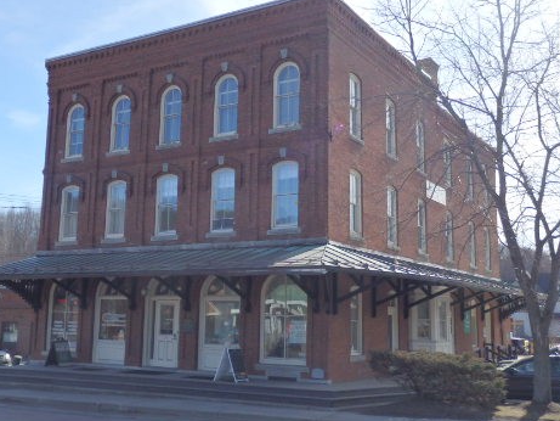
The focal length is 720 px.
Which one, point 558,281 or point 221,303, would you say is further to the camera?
point 221,303

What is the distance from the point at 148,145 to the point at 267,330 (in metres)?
8.17

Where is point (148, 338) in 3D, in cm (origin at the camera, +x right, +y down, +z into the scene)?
(-440, 430, 2418)

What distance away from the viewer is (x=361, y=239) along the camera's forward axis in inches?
913

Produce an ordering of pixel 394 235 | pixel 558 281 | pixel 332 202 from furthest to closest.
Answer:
pixel 394 235, pixel 332 202, pixel 558 281

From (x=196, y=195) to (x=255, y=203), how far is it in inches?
97.6

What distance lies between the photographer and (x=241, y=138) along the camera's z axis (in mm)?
23211

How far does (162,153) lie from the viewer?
81.8ft

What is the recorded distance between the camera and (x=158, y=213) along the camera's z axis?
2488 centimetres

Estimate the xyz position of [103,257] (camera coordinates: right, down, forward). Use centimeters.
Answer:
(-609, 161, 2480)

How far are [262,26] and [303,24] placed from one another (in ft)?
4.88

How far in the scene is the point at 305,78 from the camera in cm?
2220

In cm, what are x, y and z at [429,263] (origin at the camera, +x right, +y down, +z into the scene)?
(601, 212, 2911)

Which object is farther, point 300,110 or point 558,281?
point 300,110

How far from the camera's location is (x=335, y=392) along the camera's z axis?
702 inches

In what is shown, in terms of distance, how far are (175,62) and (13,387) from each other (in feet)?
39.1

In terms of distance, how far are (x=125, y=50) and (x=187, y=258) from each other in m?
9.08

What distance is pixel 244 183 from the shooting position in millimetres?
22891

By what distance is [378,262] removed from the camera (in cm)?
2091

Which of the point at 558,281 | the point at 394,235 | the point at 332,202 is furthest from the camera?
the point at 394,235

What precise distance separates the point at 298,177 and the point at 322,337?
4.90 meters

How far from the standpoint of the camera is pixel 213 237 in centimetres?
2320
